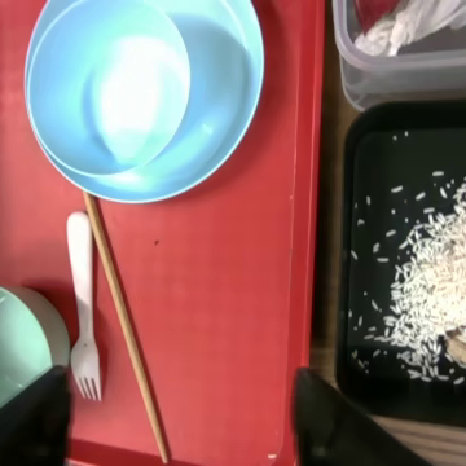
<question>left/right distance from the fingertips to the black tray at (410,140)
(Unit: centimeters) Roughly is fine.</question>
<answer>right: 15 cm</answer>
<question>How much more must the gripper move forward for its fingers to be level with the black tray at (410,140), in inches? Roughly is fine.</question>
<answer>about 8 in</answer>
